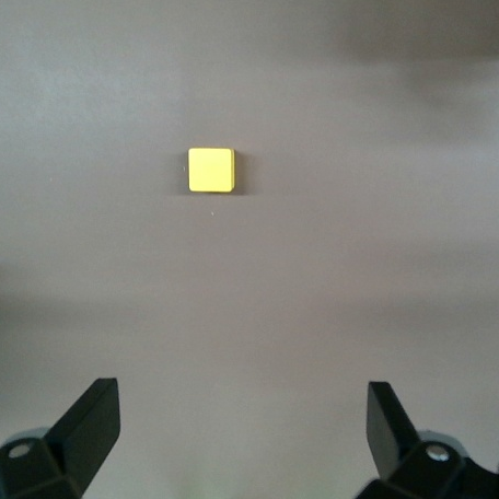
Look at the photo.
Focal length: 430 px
What does the yellow block measure across (mm)? Answer in a sentence. Answer: My estimate is 51 millimetres.
please estimate depth for the yellow block
[mm] Tell me briefly. Answer: 496 millimetres from the camera.
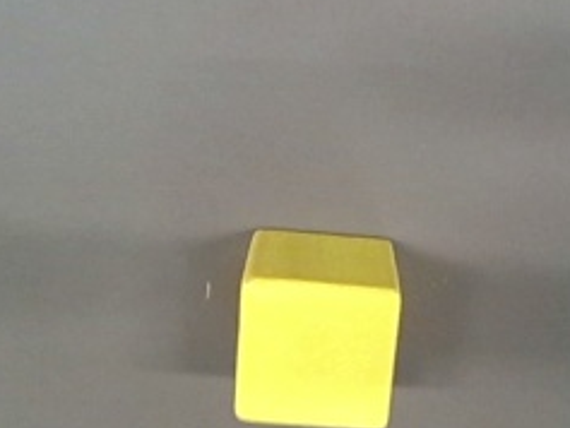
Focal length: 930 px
please estimate depth for the yellow block
[mm] Tell me briefly. Answer: 285 millimetres from the camera.
